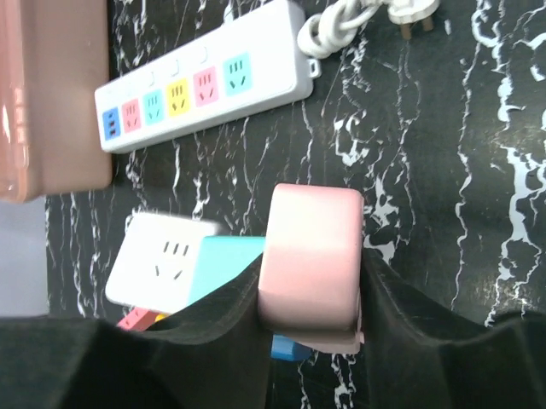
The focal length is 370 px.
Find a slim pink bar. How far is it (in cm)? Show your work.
Position in the image: (313, 242)
Edge pixels: (307, 344), (312, 186)
Size in pixels = √((312 - 307)² + (344 - 186)²) = 158 px
Physical size ≈ 5.2 cm
Depth = focal length · physical size / size in pixels = 370 · 5.2 / 158 = 12.2 cm
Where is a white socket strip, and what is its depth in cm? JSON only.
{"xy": [241, 72], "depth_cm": 32.6}
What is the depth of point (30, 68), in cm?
39.1
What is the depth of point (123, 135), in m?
0.428
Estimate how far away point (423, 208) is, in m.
0.280
